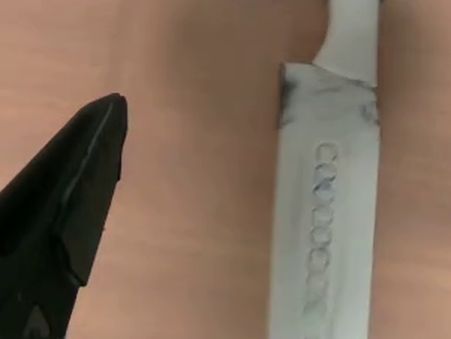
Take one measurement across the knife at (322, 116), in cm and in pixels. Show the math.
True span ≈ 4.6 cm
Edge pixels: (280, 114), (378, 120)
Span in pixels = √((378 - 280)² + (120 - 114)²) = 98 px
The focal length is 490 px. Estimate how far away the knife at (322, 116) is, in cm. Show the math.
Distance = focal length × true span / span in pixels = 490 × 4.6 / 98 = 23.0 cm
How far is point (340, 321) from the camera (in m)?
0.206
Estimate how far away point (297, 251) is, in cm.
21.5
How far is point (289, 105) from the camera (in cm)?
23.1
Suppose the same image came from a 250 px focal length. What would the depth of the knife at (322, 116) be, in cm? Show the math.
Distance = focal length × true span / span in pixels = 250 × 4.6 / 98 = 11.7 cm
